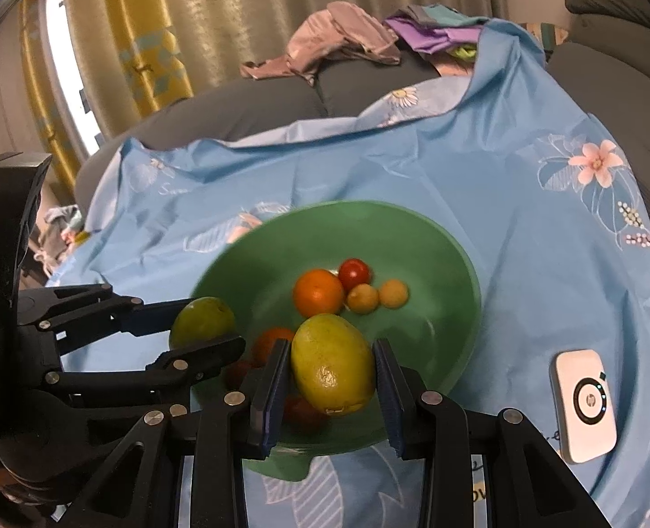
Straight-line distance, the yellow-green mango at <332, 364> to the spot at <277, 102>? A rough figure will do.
Around 59 centimetres
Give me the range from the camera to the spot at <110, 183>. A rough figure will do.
Around 53 centimetres
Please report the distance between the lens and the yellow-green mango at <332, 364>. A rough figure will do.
Around 10 centimetres
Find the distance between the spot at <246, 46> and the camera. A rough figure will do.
Around 74 centimetres
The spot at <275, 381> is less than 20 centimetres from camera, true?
Yes
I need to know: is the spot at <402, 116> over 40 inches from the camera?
No
